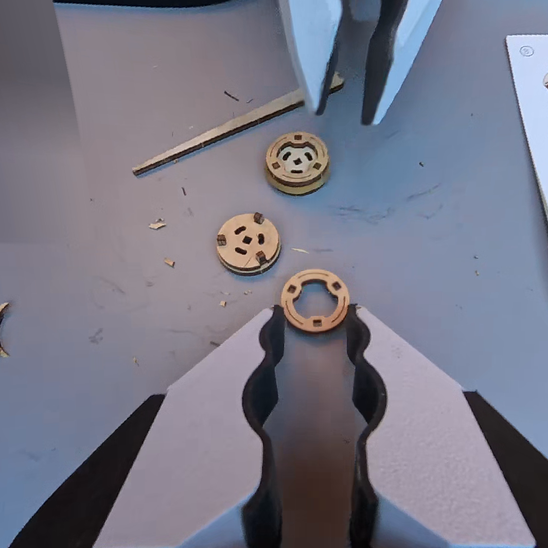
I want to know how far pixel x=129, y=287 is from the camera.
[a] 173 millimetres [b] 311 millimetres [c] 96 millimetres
a
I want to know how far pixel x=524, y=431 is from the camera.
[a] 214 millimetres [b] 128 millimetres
b
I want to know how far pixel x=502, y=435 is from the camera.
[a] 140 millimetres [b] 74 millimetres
b
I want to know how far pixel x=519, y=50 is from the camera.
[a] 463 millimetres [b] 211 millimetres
b
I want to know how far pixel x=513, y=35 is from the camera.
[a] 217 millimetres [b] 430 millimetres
a
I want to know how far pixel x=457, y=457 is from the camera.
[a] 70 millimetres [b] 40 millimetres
a
